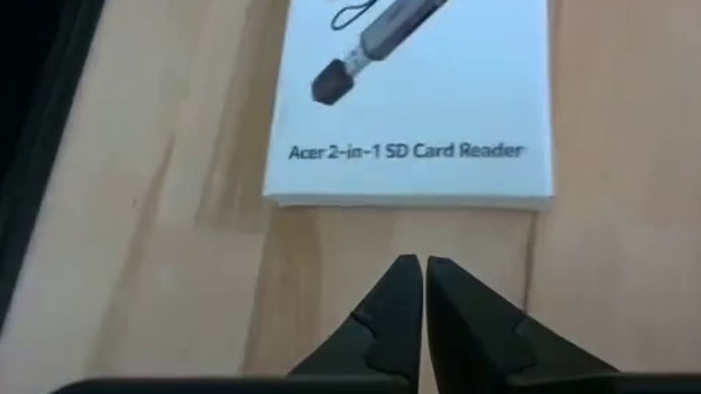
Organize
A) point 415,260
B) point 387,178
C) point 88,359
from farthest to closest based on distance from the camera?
point 88,359
point 387,178
point 415,260

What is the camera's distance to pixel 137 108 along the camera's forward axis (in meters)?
0.196

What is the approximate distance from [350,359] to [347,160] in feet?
0.289

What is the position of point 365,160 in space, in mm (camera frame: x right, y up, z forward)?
(5, 11, 142)

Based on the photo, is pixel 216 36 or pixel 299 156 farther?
pixel 216 36

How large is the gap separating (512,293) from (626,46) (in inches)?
3.35

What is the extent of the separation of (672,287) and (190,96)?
0.175m

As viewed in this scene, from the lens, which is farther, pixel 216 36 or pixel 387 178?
pixel 216 36

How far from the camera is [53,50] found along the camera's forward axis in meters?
0.216

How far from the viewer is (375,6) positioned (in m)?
0.156

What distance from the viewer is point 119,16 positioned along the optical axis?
213mm

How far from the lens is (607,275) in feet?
0.418

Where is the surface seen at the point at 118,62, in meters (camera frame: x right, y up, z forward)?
(-0.096, 0.056, 0.206)

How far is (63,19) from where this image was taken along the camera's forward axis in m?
0.220

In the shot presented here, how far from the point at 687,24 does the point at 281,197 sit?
13.6 centimetres

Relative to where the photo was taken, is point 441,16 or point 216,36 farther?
point 216,36

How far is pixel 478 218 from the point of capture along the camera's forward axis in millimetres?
143

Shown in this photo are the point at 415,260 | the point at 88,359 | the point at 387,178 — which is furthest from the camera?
the point at 88,359

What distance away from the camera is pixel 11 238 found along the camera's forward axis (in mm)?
194

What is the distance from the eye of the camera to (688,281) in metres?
0.121

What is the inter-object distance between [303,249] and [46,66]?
14.8cm

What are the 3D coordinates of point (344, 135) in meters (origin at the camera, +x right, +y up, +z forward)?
(-0.001, 0.019, 0.146)

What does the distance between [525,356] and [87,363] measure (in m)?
0.162
